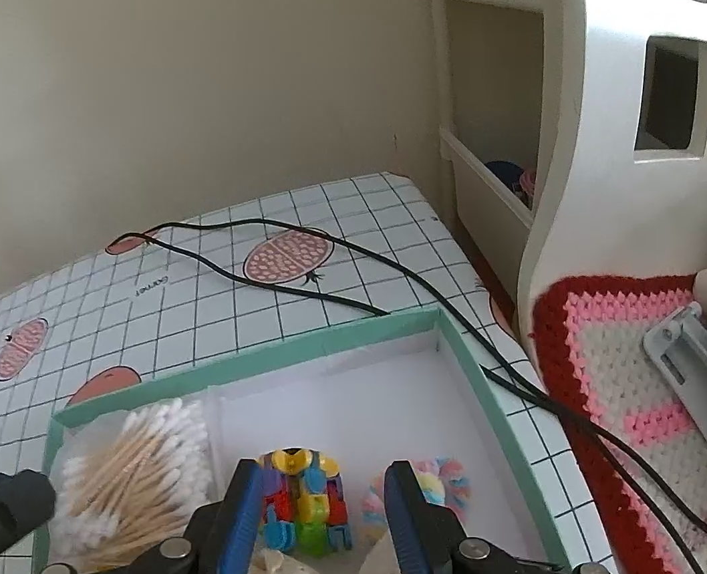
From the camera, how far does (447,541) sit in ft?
0.243

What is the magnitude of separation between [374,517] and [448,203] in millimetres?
362

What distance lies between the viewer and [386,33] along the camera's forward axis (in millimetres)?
323

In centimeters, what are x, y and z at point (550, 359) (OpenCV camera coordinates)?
(10.8, 3.5, 20.5)

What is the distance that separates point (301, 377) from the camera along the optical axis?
0.196m

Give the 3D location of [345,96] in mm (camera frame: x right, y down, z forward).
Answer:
(-4, -179, 357)

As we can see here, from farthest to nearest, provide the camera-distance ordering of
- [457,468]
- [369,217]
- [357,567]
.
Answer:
[369,217], [457,468], [357,567]

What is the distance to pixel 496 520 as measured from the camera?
5.42 inches

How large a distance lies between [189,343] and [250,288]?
5.4 cm

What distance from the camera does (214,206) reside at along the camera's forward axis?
39.8 centimetres

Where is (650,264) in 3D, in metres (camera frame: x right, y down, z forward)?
(0.192, -0.024, 0.218)

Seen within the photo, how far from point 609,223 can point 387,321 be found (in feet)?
0.426

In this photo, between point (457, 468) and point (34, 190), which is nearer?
point (457, 468)

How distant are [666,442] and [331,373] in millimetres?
193

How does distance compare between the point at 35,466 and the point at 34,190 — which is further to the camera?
the point at 34,190

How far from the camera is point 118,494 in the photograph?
0.371ft

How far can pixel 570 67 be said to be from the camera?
5.10 inches

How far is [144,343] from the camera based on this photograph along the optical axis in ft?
0.785

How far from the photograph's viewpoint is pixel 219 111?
0.346 m

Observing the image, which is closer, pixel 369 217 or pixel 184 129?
pixel 369 217

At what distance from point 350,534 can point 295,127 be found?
0.340 metres

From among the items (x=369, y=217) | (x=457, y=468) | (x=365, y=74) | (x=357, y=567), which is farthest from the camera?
(x=365, y=74)

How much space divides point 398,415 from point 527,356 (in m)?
0.088
